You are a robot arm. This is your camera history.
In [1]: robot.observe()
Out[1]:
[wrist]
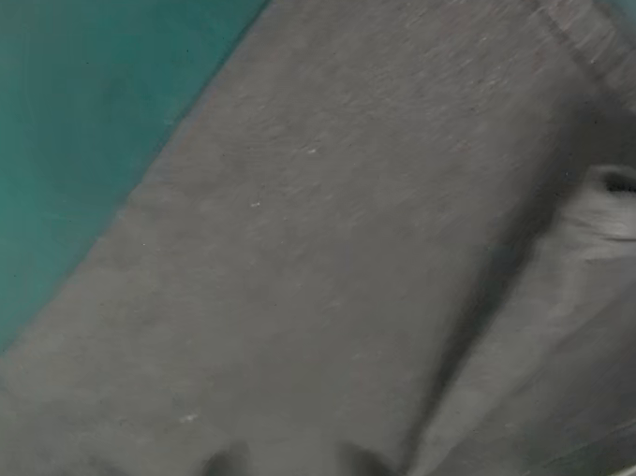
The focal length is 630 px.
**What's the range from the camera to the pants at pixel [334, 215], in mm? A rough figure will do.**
about 280mm

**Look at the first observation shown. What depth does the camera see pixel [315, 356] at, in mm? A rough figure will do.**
about 311mm

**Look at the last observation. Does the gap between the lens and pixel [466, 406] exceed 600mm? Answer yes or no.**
no

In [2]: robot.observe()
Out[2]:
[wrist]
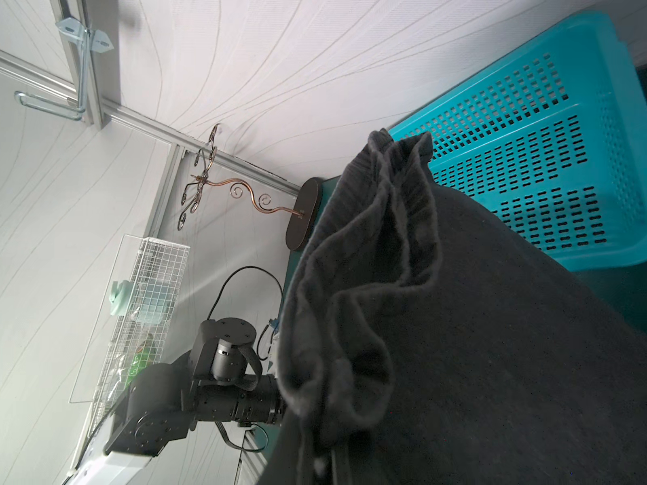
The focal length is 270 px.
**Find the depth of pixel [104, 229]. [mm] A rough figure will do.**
about 647mm

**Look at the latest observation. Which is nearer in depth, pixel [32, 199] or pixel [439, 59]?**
pixel [439, 59]

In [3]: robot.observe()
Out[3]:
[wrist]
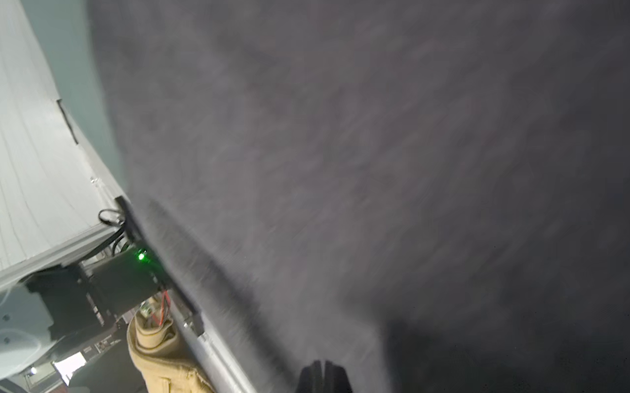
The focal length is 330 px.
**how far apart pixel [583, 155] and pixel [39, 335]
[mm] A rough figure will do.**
about 373mm

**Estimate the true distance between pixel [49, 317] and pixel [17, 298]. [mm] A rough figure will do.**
about 30mm

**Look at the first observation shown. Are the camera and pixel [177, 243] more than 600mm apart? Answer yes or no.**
no

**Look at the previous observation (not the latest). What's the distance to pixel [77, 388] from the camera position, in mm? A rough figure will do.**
about 597mm

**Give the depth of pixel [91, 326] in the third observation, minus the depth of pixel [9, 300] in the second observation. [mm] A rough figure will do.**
-226mm

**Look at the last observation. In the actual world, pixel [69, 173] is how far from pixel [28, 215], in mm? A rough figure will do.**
about 105mm

